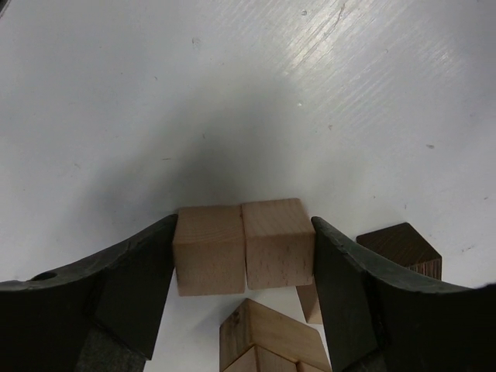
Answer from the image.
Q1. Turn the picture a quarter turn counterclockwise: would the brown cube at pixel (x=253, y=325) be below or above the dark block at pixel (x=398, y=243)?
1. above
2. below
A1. 2

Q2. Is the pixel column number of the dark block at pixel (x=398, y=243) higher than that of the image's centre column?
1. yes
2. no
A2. 1

